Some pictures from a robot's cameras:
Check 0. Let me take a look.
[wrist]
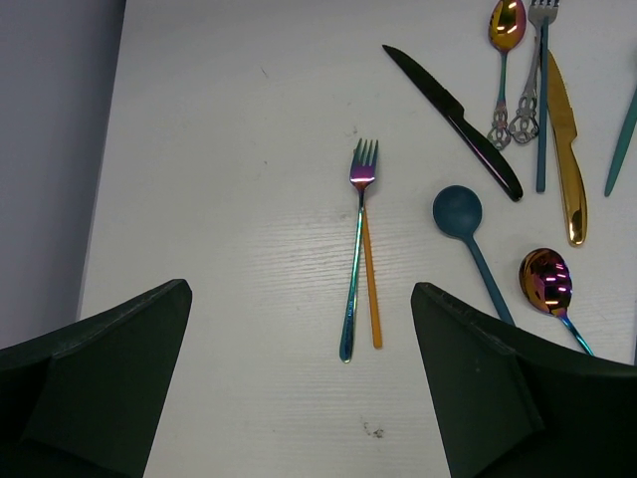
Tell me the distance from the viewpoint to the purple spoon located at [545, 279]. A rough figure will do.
289 mm, roughly.
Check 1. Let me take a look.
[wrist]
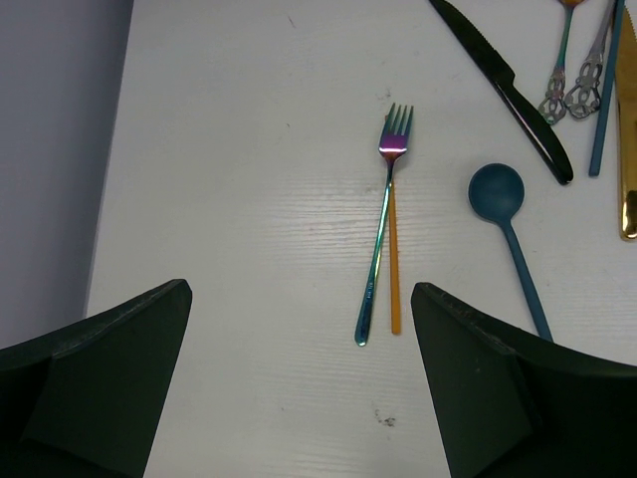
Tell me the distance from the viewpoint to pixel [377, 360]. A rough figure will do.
302 mm, roughly.
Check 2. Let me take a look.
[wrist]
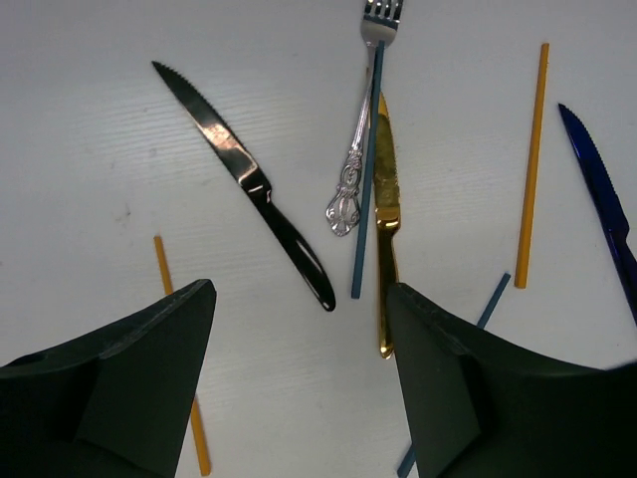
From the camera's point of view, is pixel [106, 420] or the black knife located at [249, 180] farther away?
The black knife located at [249, 180] is the farther one.
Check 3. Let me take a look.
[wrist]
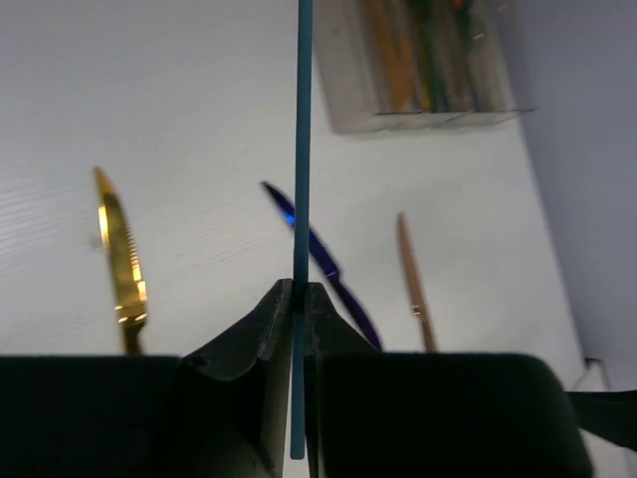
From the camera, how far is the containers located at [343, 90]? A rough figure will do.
393 mm or so.
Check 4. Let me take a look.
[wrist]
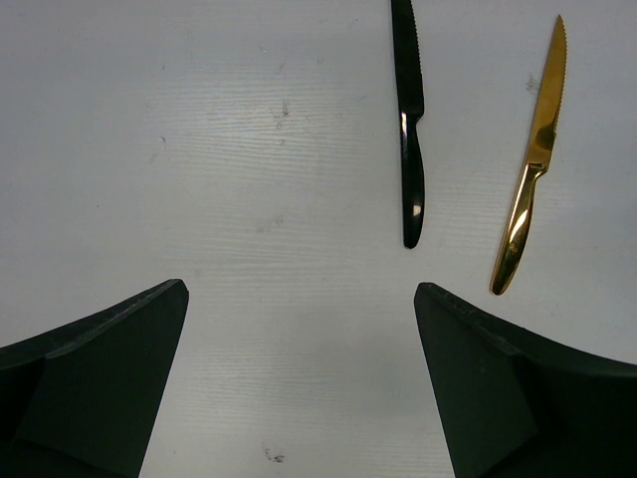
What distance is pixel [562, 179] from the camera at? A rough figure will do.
About 300 mm.
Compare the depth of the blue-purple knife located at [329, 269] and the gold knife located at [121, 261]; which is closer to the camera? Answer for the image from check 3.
Going with the gold knife.
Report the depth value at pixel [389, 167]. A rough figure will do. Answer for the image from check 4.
I'd estimate 299 mm.
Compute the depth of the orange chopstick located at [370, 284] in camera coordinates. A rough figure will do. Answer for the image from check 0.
338 mm, roughly.
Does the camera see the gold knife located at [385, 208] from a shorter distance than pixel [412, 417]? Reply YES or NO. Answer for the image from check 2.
NO.
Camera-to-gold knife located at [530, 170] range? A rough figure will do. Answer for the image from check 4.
Its depth is about 298 mm.
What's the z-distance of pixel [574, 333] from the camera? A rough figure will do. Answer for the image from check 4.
The camera is 308 mm from pixel [574, 333].
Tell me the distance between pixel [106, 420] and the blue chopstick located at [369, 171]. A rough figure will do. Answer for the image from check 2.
About 244 mm apart.
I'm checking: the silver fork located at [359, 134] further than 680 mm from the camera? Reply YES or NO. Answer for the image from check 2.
NO.
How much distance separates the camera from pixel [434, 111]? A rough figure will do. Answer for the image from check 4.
Its depth is about 296 mm.
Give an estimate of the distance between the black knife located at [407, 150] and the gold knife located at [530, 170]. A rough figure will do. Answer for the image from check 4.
roughly 97 mm
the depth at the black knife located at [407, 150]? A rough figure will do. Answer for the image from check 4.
Its depth is about 296 mm.
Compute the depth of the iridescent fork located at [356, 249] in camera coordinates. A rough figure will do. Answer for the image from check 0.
Somewhere near 349 mm.
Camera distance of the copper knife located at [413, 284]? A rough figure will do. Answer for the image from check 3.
I'd say 443 mm.
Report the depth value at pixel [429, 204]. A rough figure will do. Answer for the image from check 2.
Roughly 296 mm.
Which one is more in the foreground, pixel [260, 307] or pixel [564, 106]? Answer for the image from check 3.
Pixel [260, 307] is closer.
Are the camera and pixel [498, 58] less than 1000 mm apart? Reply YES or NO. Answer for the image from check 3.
YES.
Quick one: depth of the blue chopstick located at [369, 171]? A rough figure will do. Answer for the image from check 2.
That's 287 mm.
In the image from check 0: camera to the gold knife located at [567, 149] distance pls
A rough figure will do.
Around 338 mm.
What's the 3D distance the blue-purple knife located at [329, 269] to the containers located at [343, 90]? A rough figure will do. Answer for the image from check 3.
That's roughly 181 mm.
